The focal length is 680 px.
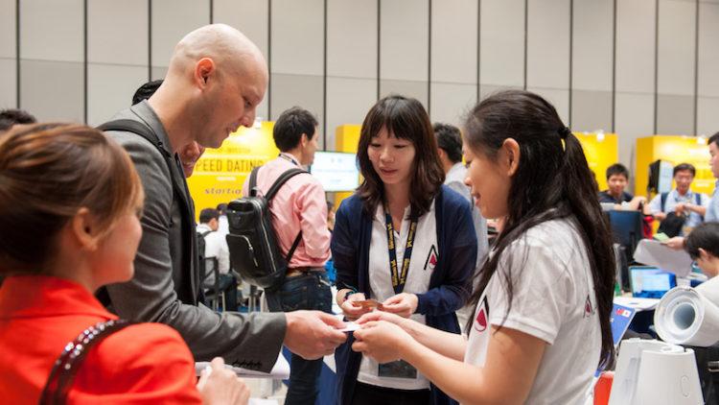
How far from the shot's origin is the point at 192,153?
8.12 feet

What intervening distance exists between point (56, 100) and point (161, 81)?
8.56m

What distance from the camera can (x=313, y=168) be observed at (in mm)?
9906

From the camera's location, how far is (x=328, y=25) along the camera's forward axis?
11320 millimetres

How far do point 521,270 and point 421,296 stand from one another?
973 millimetres

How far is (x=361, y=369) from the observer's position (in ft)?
7.60

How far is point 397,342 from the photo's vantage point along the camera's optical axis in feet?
5.37

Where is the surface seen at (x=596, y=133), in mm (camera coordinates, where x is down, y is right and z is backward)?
(-1195, 4136, -11781)

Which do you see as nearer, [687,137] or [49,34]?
[49,34]

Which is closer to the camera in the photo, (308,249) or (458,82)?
(308,249)

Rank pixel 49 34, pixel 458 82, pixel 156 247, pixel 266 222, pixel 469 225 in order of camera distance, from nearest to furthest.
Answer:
pixel 156 247 < pixel 469 225 < pixel 266 222 < pixel 49 34 < pixel 458 82

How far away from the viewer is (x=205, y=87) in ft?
5.46

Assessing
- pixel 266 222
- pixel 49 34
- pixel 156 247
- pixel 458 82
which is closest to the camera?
pixel 156 247

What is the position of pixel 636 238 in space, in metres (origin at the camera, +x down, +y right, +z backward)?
(0.37, 2.85, -6.96)

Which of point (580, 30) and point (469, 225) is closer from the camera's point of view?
point (469, 225)

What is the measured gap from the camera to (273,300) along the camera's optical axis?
11.7 ft

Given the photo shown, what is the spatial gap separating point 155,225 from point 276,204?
7.29ft

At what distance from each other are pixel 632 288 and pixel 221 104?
4.57m

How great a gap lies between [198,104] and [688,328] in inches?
88.1

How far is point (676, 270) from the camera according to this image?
5.16 meters

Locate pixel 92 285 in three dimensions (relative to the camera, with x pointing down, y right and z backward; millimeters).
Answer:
(119, -382, -967)

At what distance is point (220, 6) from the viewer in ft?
35.5

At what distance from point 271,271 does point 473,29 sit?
9.71m
